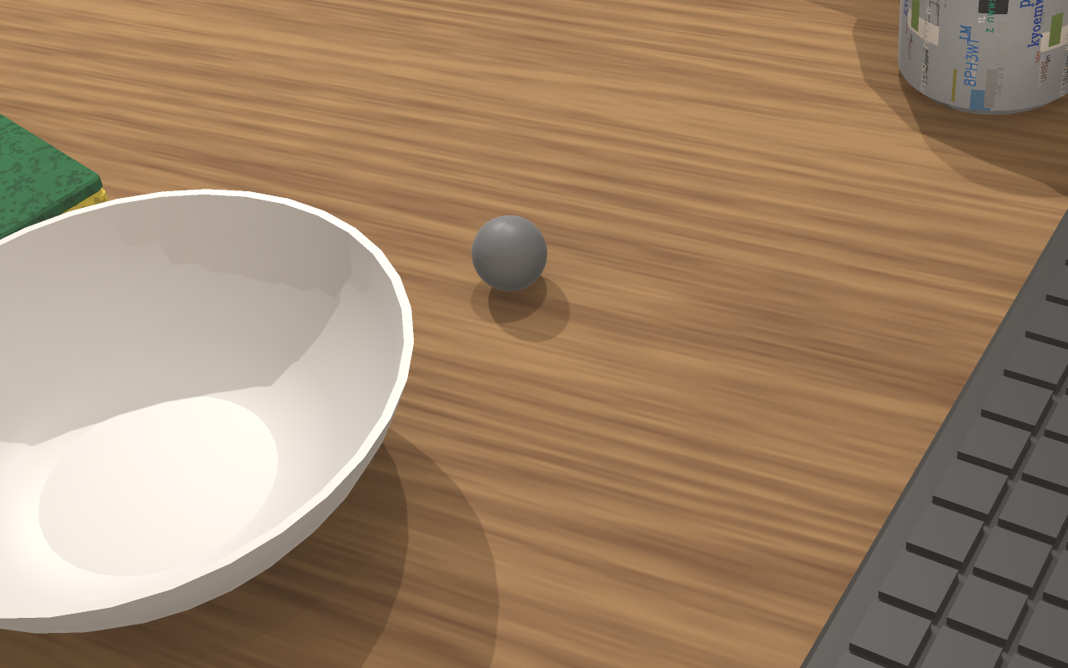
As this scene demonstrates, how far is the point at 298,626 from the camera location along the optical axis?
0.45 meters

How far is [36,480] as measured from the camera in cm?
50.1

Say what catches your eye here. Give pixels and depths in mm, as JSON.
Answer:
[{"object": "bowl", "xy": [183, 397], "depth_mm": 523}]

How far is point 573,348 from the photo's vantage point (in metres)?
0.52

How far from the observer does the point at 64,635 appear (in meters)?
0.46

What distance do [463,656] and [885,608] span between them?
117mm

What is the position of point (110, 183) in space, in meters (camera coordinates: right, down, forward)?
(-0.173, -0.062, 0.631)

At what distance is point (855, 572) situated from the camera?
0.42 metres

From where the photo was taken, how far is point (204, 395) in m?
0.52

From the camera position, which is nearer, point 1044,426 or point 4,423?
point 1044,426

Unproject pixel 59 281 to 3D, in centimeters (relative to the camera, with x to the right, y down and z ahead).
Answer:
(-16.2, -1.8, 52.9)

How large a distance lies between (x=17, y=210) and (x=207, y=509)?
0.511 ft

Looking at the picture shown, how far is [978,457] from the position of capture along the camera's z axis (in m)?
0.44

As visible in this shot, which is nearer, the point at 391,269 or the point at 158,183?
the point at 391,269

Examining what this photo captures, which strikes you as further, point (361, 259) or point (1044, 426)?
point (361, 259)

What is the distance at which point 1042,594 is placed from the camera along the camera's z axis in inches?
16.14

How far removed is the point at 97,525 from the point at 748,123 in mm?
292

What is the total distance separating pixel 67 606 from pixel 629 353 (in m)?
0.20
